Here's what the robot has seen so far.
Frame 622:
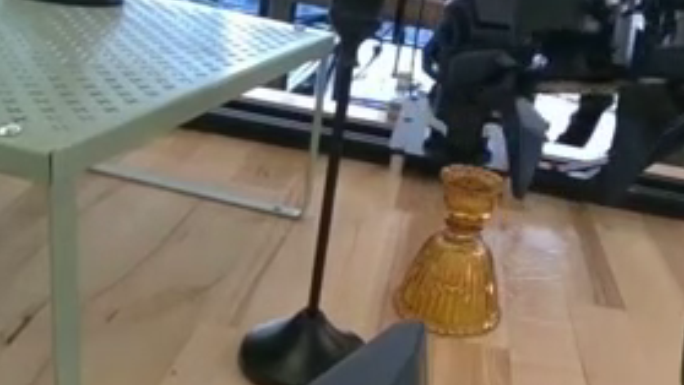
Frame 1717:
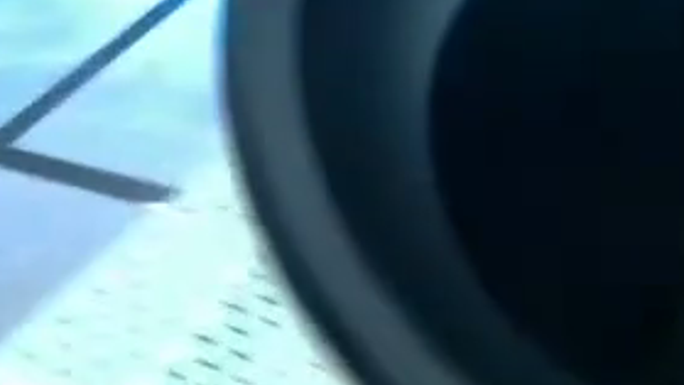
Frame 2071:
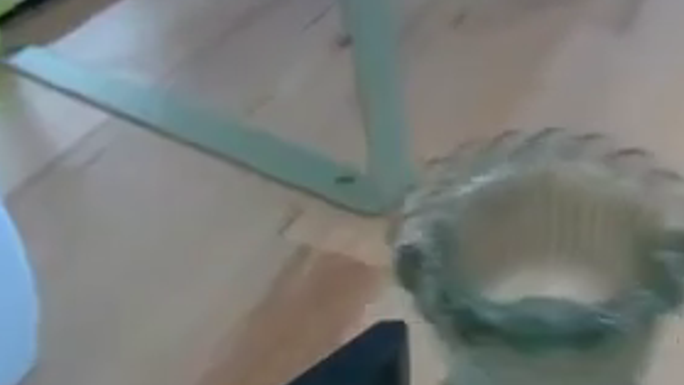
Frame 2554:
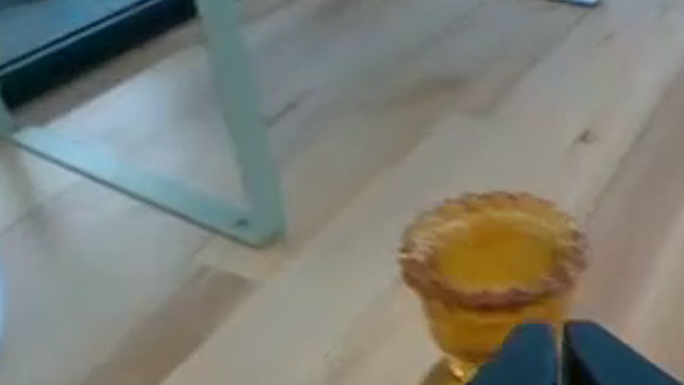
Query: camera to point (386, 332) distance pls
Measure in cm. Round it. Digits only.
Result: 29
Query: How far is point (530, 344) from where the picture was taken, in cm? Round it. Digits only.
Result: 9
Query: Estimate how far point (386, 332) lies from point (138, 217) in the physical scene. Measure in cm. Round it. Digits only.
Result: 15
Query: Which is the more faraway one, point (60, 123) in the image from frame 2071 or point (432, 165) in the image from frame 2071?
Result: point (60, 123) in the image from frame 2071
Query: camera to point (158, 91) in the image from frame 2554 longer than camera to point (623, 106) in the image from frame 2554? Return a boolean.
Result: True
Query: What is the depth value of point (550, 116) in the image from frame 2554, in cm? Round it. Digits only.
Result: 42
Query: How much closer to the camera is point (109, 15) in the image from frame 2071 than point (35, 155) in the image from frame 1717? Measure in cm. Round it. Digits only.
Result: 172
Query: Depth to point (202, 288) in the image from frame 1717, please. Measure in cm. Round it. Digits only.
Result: 31
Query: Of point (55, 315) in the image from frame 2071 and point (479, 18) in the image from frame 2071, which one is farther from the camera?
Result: point (479, 18) in the image from frame 2071
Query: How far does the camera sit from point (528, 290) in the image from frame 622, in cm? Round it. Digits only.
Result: 58
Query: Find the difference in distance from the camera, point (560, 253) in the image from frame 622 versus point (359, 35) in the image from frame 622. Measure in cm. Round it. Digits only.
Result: 26
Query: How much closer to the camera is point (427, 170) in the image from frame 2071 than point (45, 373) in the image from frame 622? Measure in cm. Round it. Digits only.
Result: 16
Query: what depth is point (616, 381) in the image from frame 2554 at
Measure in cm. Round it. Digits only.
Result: 8
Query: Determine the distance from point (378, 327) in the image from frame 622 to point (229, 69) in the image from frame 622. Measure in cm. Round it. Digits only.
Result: 18
